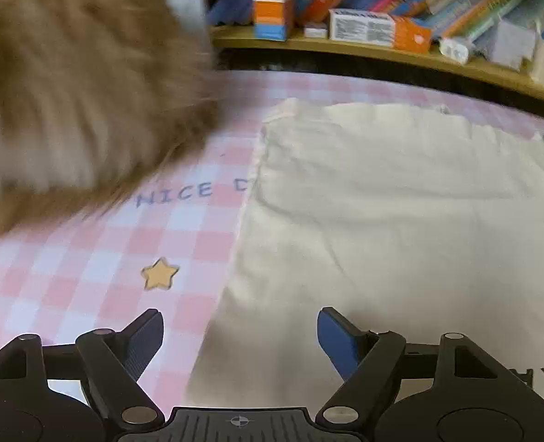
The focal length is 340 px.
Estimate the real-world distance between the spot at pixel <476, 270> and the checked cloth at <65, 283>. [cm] about 29.9 cm
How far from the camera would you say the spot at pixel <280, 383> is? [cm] about 17.0 cm
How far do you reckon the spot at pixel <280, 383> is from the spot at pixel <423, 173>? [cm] about 22.1 cm
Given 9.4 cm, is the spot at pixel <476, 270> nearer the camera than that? no
